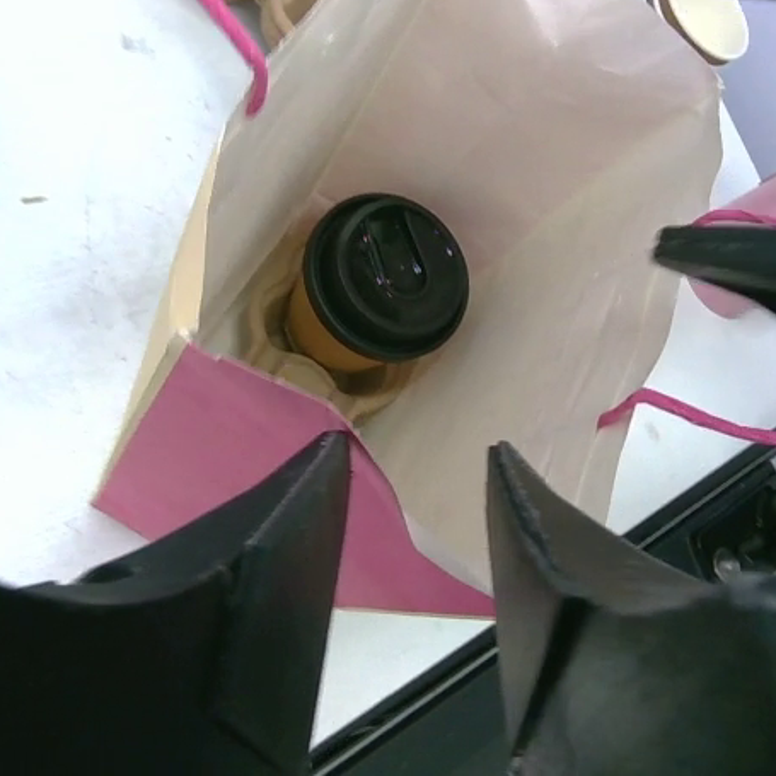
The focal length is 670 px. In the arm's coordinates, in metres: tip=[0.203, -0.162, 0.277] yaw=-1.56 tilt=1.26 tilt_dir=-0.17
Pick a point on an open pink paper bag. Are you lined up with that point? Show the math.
Open pink paper bag: at (544, 214)
Going straight down, the gripper lands at: (194, 538)
Gap right in the picture ≈ 0.115 m
Gap up in the picture ≈ 0.148 m
Picture right, in the arm's axes = (cos(yaw), sin(yaw)) = (cos(-1.56), sin(-1.56)) = (0.011, -1.000)
Picture up, in the arm's axes = (-sin(yaw), cos(yaw)) = (1.000, 0.011)
Move = gap right · picture right + gap up · picture up = 0.115 · (0.011, -1.000) + 0.148 · (1.000, 0.011) = (0.149, -0.113) m
Target = tip + move = (0.203, -0.162) + (0.149, -0.113) = (0.352, -0.275) m
Length of the move = √(0.149² + (-0.113)²) = 0.187 m
Lined up (within 0.02 m)? 0.187 ≥ 0.02, so no
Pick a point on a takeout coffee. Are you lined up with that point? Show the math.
Takeout coffee: at (386, 282)
Going straight down, the gripper lands at: (194, 538)
Gap right in the picture ≈ 0.051 m
Gap up in the picture ≈ 0.113 m
Picture right, in the arm's axes = (cos(yaw), sin(yaw)) = (cos(-1.56), sin(-1.56)) = (0.011, -1.000)
Picture up, in the arm's axes = (-sin(yaw), cos(yaw)) = (1.000, 0.011)
Move = gap right · picture right + gap up · picture up = 0.051 · (0.011, -1.000) + 0.113 · (1.000, 0.011) = (0.114, -0.050) m
Target = tip + move = (0.203, -0.162) + (0.114, -0.050) = (0.317, -0.212) m
Length of the move = √(0.114² + (-0.050)²) = 0.124 m
Lined up (within 0.02 m)? 0.124 ≥ 0.02, so no
